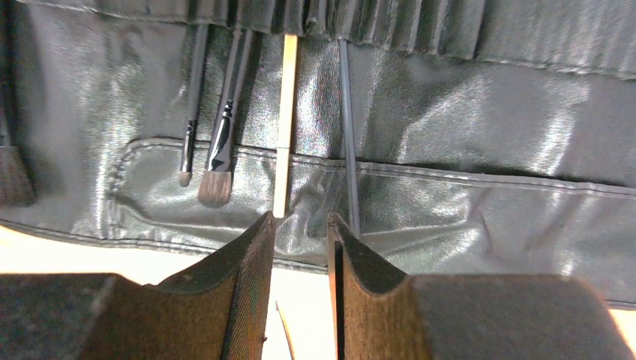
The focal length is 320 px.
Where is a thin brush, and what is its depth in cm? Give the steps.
Location: (202, 29)
Edge pixels: (184, 186), (202, 24)
Span in pixels = √((202 - 184)² + (186 - 24)²) = 163 px
Real span ≈ 8.9 cm
Distance from the camera = focal length · real span / span in pixels = 320 · 8.9 / 163 = 17.5 cm
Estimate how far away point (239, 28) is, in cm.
16.1
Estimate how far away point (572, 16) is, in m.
0.150
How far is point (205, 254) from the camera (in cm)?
20.4
